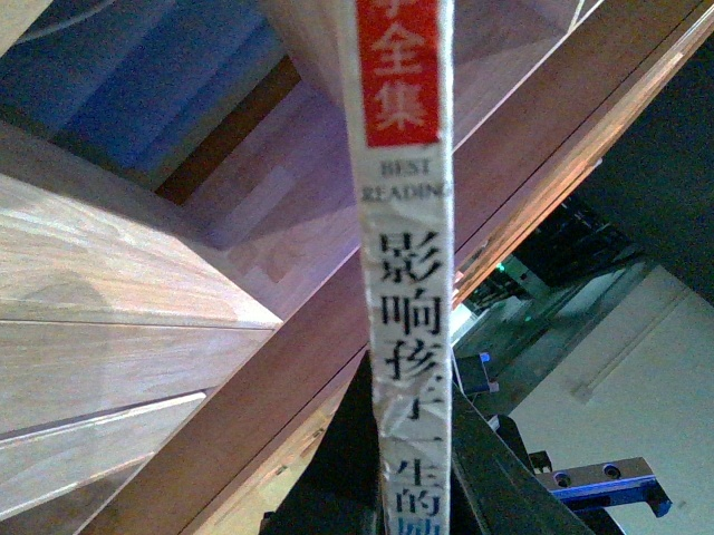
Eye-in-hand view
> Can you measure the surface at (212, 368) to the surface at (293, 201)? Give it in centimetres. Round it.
Roughly 31 cm.
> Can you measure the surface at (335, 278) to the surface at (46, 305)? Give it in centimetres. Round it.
Roughly 51 cm.
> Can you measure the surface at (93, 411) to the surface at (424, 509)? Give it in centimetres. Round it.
Roughly 51 cm.
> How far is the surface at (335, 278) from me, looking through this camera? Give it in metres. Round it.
0.77 m, roughly.
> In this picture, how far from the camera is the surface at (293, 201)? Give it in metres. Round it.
Close to 0.76 m.
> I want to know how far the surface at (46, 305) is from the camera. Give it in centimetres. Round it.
It's about 29 cm away.
